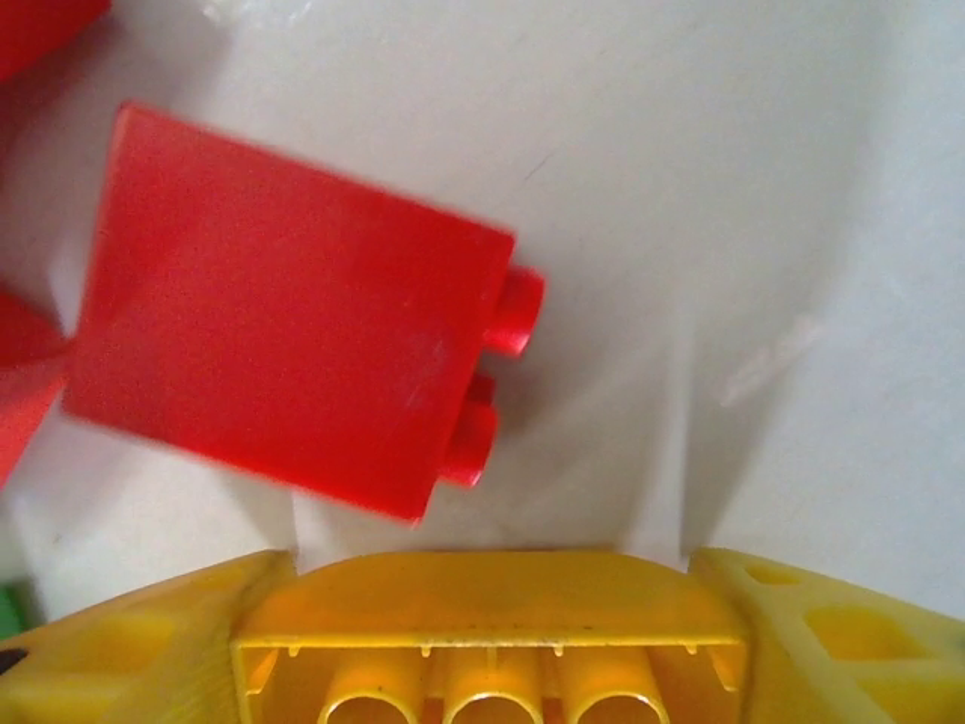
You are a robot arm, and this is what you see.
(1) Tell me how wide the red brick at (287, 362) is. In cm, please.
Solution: 3.7 cm
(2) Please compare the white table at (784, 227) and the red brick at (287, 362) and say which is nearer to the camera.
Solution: The red brick
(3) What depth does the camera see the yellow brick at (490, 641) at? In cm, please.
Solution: 6.6 cm
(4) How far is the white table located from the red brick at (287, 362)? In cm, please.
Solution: 7.0 cm
